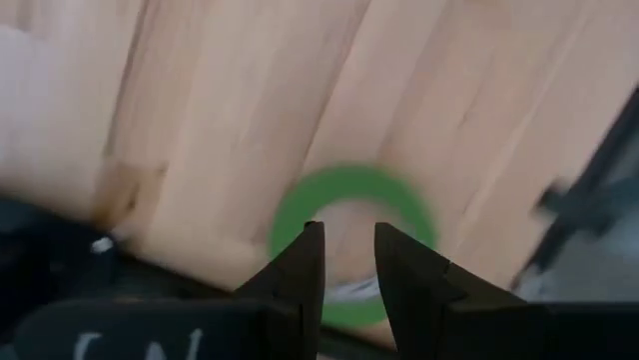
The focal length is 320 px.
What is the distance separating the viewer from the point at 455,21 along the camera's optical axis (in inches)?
8.92

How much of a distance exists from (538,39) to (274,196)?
0.758 ft

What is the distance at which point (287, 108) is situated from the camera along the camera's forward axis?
0.787ft

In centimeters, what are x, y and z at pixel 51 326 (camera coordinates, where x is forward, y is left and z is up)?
(3.5, 3.0, -1.6)

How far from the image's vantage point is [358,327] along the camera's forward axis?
29.4 centimetres

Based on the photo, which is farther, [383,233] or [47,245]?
[47,245]

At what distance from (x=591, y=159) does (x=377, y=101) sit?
0.600 feet

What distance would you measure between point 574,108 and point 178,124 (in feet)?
1.01

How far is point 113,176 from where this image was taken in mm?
248

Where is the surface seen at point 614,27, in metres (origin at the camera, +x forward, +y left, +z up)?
(0.236, -0.216, 0.115)

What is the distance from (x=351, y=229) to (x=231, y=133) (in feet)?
0.40

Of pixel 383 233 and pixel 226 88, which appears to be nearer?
pixel 383 233

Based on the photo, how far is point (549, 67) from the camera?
0.24m

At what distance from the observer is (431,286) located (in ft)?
0.21

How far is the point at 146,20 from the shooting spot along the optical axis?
220 mm

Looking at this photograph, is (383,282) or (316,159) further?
(316,159)

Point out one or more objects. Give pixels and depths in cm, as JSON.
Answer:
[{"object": "green tape roll", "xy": [351, 215], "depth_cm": 26.5}]

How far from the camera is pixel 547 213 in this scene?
27.1cm
